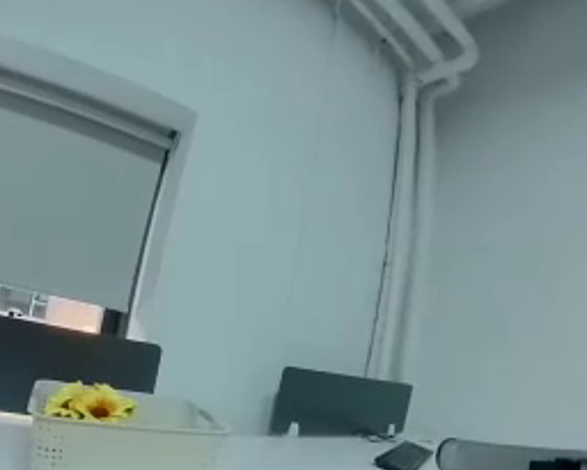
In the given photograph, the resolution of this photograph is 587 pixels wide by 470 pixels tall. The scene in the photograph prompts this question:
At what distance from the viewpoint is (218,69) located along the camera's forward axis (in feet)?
4.02

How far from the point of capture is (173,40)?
1125 mm

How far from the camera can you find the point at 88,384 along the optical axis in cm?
69.8

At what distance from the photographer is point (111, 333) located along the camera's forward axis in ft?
3.44

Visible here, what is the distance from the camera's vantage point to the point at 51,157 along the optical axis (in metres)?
0.97

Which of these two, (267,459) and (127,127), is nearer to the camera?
(267,459)

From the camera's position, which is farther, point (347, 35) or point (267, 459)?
point (347, 35)

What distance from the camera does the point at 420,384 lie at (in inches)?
62.13

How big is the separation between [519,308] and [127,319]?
5.334 ft

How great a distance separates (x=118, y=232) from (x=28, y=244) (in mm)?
294

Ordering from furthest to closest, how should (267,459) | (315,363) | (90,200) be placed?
(315,363)
(90,200)
(267,459)

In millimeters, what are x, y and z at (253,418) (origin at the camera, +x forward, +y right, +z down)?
(1094, -129, 641)

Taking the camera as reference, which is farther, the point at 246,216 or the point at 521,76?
the point at 521,76

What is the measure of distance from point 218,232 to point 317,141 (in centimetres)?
64.3

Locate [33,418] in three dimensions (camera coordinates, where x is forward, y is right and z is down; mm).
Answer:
(366, -376, 254)

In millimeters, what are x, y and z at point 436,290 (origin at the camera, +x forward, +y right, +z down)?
(1727, 733, 258)

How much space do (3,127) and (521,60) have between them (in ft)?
8.12

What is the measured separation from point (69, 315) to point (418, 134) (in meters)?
1.97

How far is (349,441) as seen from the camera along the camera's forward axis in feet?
3.76

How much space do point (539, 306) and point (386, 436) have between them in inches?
34.56

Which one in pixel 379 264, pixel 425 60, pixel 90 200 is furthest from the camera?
pixel 425 60

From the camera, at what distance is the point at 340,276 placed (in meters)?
1.47

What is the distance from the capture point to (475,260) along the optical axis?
1.65 metres
